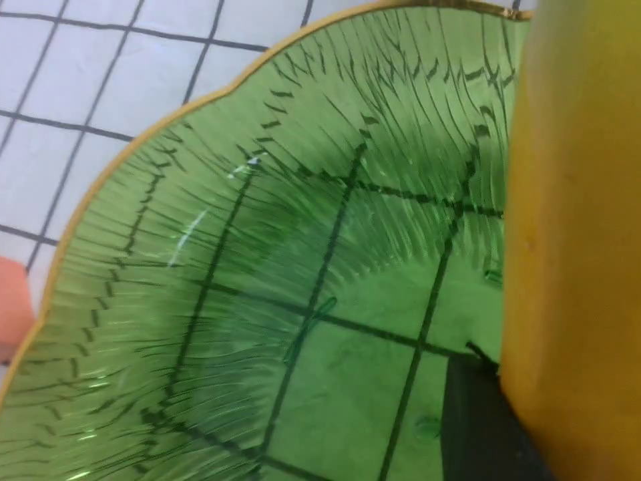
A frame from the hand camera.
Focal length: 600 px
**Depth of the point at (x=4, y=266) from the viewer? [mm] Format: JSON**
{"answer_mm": 240}

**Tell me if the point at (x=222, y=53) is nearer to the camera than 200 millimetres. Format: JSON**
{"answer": false}

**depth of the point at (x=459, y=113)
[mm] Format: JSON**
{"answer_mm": 201}

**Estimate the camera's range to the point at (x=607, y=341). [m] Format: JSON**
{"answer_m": 0.073}

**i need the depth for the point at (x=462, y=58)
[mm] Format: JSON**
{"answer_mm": 192}

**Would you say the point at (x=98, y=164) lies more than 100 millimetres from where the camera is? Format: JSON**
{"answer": true}

